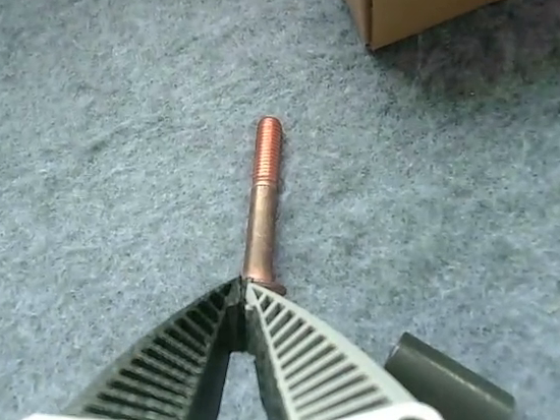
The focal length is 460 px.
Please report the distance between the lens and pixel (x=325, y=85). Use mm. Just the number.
184
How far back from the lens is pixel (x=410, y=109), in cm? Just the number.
17.2
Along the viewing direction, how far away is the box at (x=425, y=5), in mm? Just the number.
166
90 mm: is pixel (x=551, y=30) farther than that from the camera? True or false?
true
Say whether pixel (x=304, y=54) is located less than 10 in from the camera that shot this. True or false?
true
